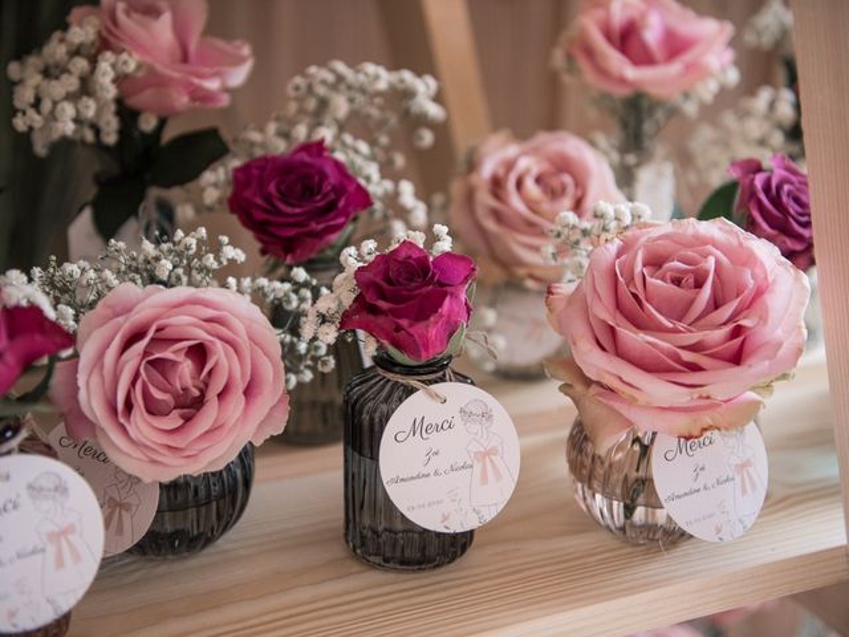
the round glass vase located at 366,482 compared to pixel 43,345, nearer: pixel 43,345
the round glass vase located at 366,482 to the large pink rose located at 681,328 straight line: 12 cm
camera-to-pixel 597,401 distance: 49 cm
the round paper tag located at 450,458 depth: 48 cm
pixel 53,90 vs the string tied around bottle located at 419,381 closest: the string tied around bottle located at 419,381
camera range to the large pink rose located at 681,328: 46 cm
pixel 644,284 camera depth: 47 cm
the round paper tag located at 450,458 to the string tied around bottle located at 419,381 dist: 3 cm
